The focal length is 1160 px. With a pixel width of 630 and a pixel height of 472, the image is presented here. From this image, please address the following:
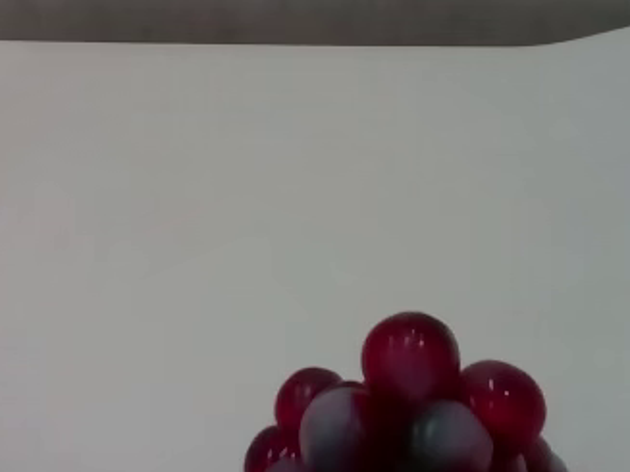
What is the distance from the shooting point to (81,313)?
349 millimetres

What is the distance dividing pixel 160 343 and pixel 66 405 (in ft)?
0.108

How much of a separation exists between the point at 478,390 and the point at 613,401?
2.88 inches

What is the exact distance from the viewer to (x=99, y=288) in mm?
359

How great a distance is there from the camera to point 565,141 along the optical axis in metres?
0.391

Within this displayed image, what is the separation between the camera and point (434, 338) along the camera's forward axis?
0.220 m

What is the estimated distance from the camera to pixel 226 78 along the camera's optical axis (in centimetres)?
47.4

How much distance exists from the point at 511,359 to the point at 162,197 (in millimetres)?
149

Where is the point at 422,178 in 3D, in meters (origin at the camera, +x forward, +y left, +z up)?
(0.386, -0.035, 0.019)

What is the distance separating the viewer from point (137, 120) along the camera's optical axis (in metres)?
0.454

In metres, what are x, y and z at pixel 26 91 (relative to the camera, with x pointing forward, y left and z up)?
(0.492, 0.122, 0.061)

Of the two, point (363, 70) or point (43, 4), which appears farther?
point (43, 4)

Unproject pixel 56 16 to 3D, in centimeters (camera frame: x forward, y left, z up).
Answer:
(56.2, 12.4, 10.5)

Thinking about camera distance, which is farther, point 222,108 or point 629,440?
point 222,108

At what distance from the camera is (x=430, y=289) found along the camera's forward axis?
0.333m

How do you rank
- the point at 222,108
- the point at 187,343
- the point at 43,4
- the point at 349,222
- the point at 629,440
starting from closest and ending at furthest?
the point at 629,440 → the point at 187,343 → the point at 349,222 → the point at 222,108 → the point at 43,4

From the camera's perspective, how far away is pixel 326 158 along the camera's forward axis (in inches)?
15.96

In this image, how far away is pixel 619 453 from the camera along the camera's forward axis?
27.0cm

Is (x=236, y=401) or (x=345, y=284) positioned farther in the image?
(x=345, y=284)

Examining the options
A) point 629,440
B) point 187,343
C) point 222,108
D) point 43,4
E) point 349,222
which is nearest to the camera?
point 629,440

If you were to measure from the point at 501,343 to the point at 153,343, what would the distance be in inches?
3.86

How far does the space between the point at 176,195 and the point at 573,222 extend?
0.440ft

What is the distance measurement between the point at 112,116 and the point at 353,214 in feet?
0.435
